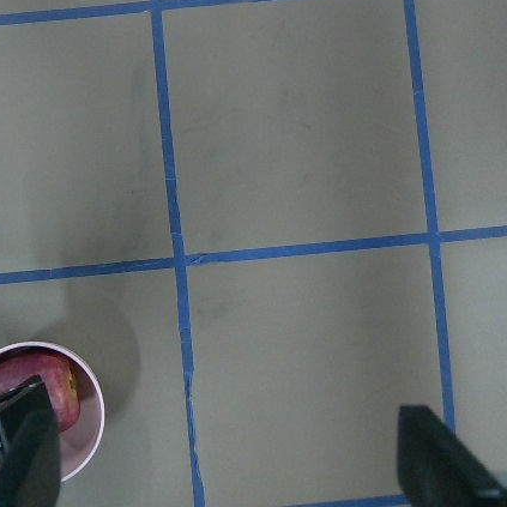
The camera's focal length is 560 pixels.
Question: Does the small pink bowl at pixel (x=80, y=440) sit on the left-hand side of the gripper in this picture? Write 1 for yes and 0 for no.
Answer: 1

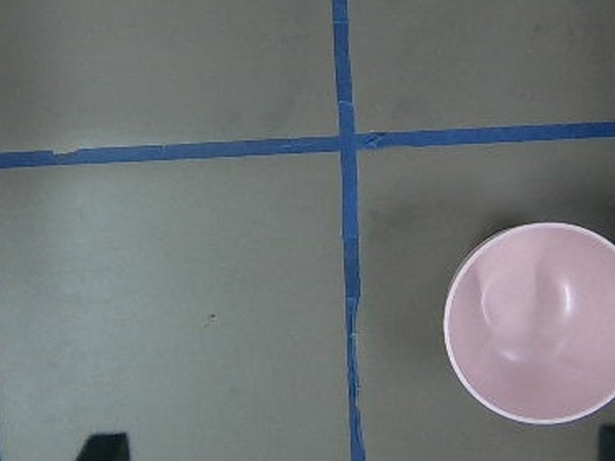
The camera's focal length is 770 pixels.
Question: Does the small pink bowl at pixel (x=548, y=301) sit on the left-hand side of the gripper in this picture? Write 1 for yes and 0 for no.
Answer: 0

